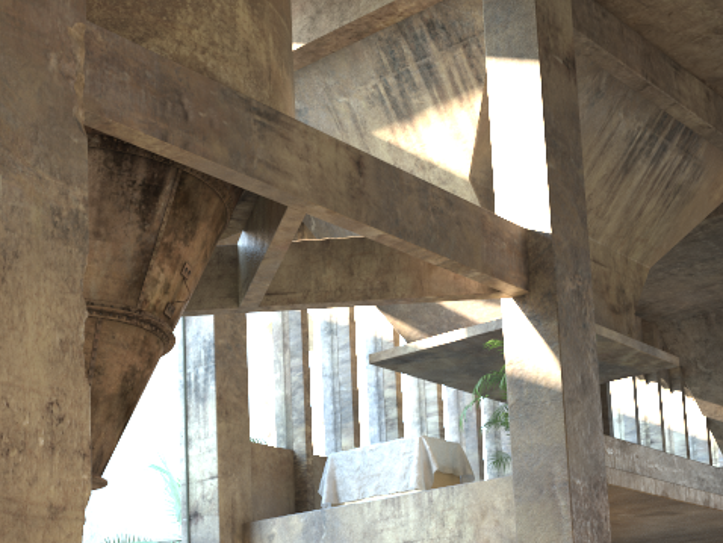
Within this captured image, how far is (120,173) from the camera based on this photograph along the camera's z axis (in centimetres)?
1037

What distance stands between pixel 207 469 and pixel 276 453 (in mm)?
1191

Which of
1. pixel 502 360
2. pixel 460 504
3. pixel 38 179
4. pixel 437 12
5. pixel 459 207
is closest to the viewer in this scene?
pixel 38 179

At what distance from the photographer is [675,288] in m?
23.3

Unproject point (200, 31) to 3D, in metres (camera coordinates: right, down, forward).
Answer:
(-1.22, -1.77, 10.38)

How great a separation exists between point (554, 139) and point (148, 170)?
4.75 m

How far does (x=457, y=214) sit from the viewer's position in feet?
40.9

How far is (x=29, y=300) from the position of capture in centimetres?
713

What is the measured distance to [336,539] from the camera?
14462 millimetres

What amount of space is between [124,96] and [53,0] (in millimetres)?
1577

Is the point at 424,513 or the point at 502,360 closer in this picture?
the point at 424,513

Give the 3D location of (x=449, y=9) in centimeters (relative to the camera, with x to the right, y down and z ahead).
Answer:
(94, -278, 1532)

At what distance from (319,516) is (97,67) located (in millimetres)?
6909

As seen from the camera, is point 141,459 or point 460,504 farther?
point 141,459

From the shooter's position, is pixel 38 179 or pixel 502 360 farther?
pixel 502 360

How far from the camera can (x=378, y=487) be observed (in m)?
15.1

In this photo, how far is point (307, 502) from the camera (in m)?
16.3

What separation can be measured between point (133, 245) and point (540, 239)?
14.6 ft

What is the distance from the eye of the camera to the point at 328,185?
36.2 ft

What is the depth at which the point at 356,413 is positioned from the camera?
17.5 meters

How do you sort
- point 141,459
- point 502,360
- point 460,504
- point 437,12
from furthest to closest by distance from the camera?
point 141,459
point 502,360
point 437,12
point 460,504

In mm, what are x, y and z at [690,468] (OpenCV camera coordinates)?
(3695, 2207, 15061)

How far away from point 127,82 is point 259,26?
1.85 m
